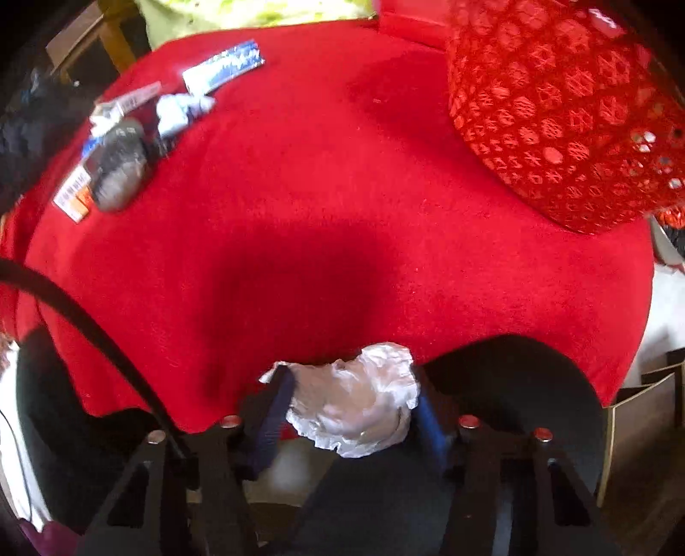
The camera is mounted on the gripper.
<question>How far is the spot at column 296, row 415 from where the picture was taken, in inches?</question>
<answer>about 4 inches</answer>
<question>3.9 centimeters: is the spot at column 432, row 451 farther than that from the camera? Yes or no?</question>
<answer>yes</answer>
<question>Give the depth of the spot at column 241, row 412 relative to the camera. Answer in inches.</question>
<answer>about 3 inches</answer>
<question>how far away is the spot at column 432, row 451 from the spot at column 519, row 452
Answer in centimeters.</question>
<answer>about 3 centimeters</answer>
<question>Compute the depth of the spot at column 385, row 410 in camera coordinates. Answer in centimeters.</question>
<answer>about 10 centimeters</answer>
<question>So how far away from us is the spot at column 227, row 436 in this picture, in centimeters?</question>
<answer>about 7 centimeters</answer>
